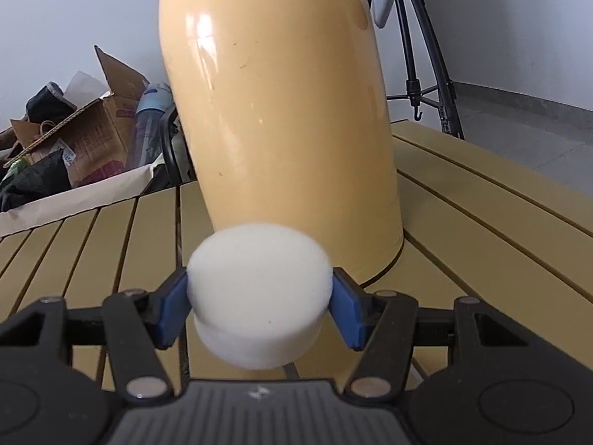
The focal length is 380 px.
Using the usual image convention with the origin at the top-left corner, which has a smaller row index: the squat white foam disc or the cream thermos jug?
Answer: The cream thermos jug.
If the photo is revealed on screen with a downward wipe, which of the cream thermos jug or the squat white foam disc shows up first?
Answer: The cream thermos jug.
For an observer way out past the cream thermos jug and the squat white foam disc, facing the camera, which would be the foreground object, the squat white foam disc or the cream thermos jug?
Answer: The cream thermos jug.
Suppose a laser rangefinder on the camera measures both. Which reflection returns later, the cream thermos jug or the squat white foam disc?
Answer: The cream thermos jug.
